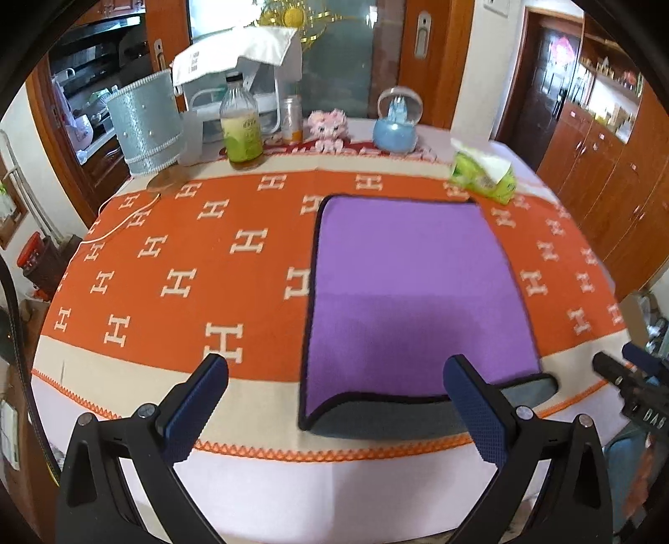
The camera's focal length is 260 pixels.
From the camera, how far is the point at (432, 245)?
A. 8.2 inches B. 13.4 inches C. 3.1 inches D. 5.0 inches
B.
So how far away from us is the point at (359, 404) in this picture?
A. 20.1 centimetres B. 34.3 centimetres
A.
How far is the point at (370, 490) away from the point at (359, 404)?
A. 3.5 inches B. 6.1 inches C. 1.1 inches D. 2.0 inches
A.
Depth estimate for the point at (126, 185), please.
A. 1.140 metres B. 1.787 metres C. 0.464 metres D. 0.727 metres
C.
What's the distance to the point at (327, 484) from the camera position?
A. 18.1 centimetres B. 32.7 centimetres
A.
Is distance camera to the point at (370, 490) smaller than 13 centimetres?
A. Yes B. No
B.
